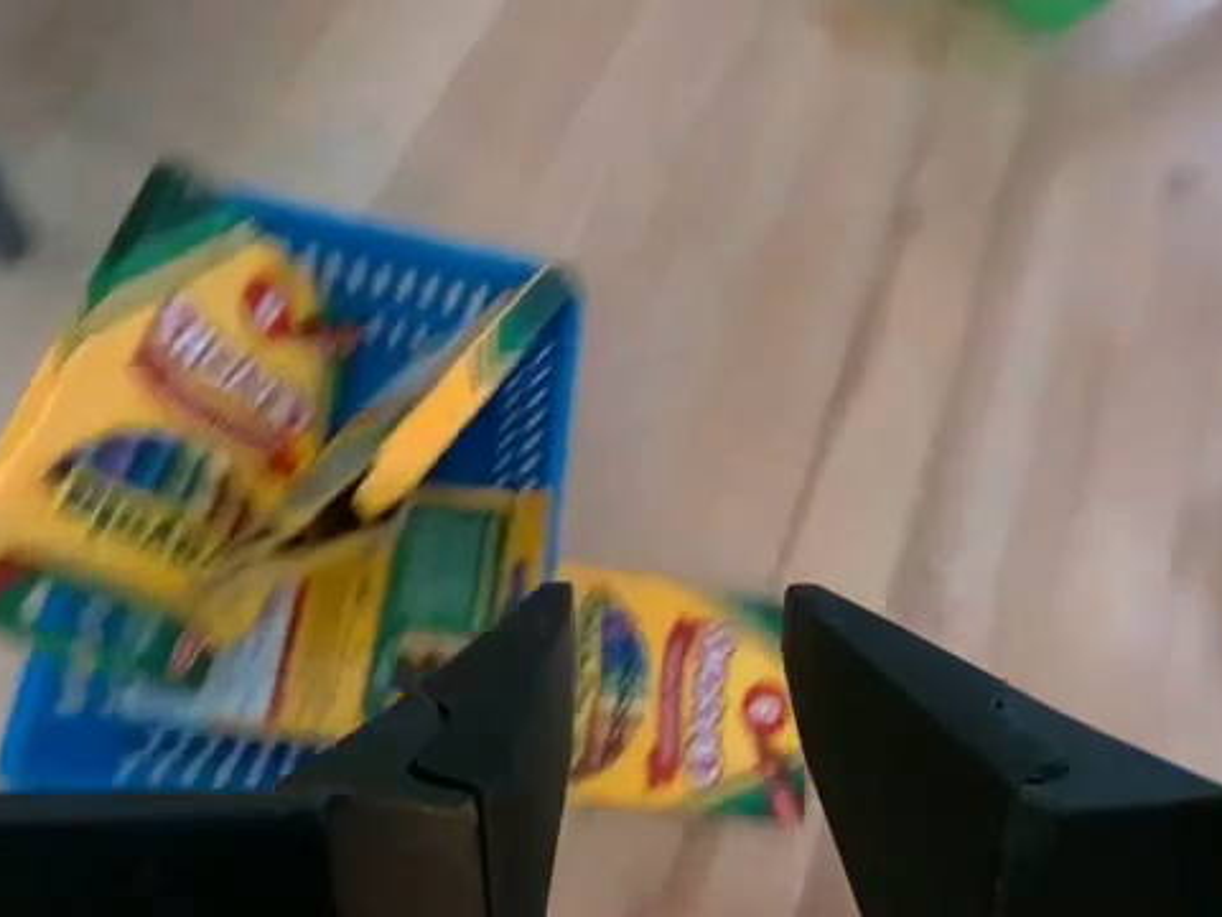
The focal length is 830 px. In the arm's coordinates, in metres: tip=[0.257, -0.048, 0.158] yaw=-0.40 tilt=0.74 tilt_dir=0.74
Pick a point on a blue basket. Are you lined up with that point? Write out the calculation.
Blue basket: at (411, 281)
Where the gripper would land, going straight down: (456, 678)
Offset right in the picture ≈ -0.028 m
Offset up in the picture ≈ 0.107 m
Picture right, in the arm's axes = (cos(yaw), sin(yaw)) = (cos(-0.40), sin(-0.40)) = (0.921, -0.389)
Picture up, in the arm's axes = (-sin(yaw), cos(yaw)) = (0.389, 0.921)
Move = offset right × picture right + offset up × picture up = -0.028 × (0.921, -0.389) + 0.107 × (0.389, 0.921) = (0.016, 0.109) m
Goal = tip + move = (0.257, -0.048) + (0.016, 0.109) = (0.273, 0.061) m
Length of the move = √(0.016² + 0.109²) = 0.110 m
Lined up (within 0.02 m)? 0.110 ≥ 0.02, so no
